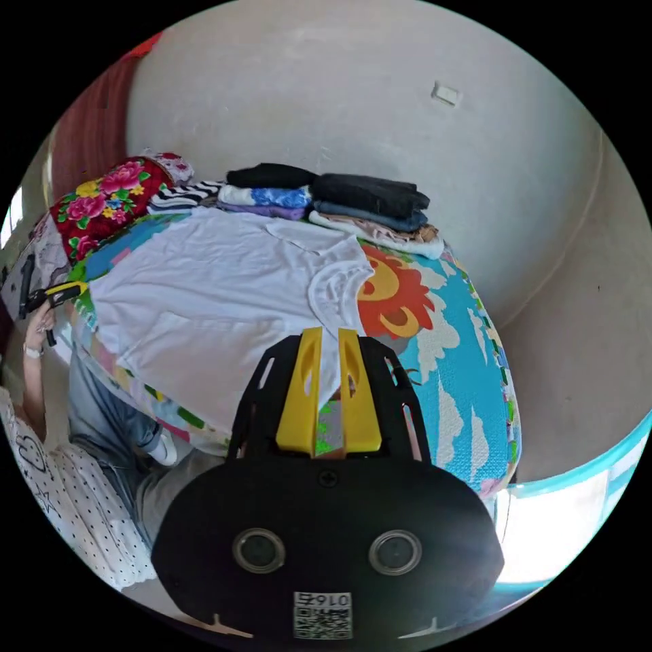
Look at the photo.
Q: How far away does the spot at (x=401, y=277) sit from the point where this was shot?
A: Estimated at 0.49 metres.
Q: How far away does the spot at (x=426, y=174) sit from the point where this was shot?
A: Estimated at 0.69 metres.
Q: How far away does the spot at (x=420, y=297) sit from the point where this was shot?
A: Estimated at 0.44 metres.
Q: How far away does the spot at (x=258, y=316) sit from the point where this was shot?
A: Estimated at 0.32 metres.
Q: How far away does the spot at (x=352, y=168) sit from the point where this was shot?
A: Estimated at 0.75 metres.
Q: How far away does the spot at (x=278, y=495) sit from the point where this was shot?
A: Estimated at 0.04 metres.
